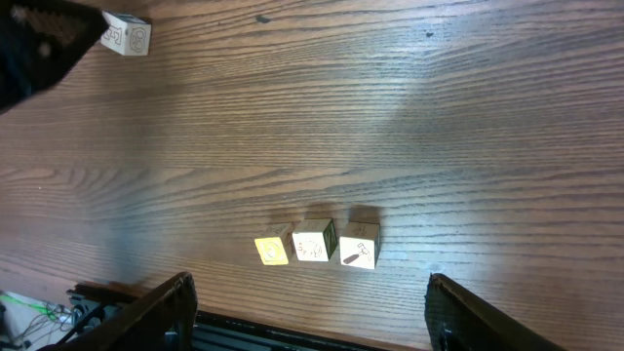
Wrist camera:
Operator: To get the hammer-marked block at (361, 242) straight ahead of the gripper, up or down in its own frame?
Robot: Down
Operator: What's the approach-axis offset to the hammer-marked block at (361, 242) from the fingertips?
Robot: 5.9 in
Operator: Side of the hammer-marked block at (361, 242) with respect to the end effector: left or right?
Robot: Right
